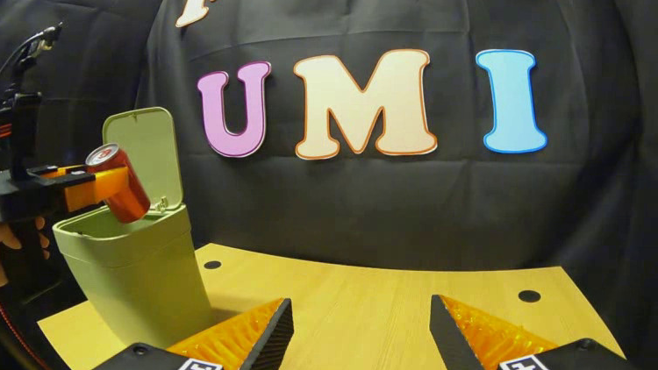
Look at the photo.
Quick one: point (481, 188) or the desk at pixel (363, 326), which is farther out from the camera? point (481, 188)
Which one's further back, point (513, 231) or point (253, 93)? point (253, 93)
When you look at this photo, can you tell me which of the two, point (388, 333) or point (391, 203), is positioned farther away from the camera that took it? point (391, 203)
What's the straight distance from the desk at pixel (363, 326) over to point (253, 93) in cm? 72.7
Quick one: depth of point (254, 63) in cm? 73.9
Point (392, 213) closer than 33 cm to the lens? No
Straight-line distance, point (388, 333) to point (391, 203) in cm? 35.7
